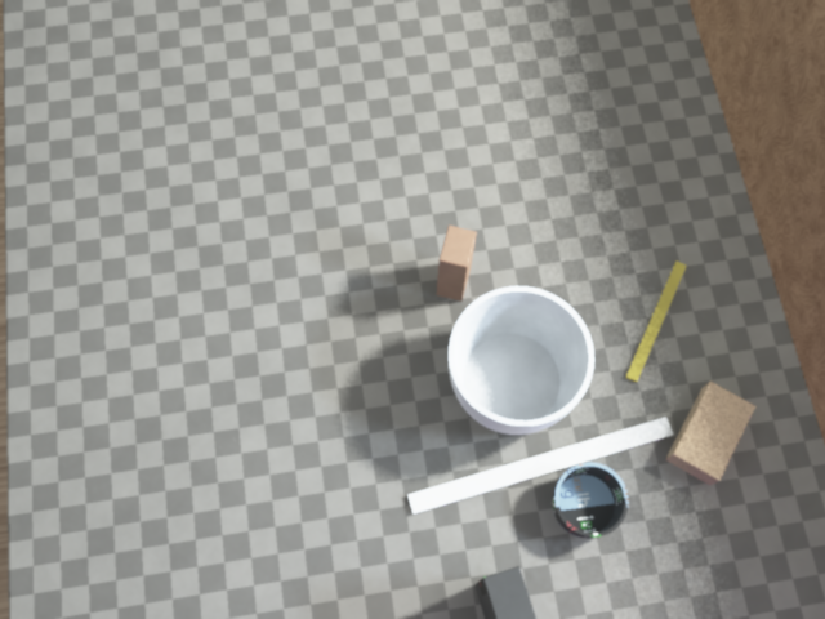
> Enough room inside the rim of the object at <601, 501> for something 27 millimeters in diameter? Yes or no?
yes
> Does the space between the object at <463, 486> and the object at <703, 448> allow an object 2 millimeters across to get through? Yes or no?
yes
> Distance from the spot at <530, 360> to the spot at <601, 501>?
144 millimeters
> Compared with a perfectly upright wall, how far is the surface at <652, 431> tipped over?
89°
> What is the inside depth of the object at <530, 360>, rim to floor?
83 millimeters
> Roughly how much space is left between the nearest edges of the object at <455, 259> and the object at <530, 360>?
30 millimeters
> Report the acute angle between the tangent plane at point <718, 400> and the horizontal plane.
0°
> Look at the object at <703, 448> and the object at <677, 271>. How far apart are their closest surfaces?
56 millimeters
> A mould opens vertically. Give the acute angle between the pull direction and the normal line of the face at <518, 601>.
0°
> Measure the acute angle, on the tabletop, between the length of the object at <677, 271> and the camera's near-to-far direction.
26°
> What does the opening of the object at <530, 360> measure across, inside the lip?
115 millimeters
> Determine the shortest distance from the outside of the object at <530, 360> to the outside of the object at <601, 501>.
40 millimeters
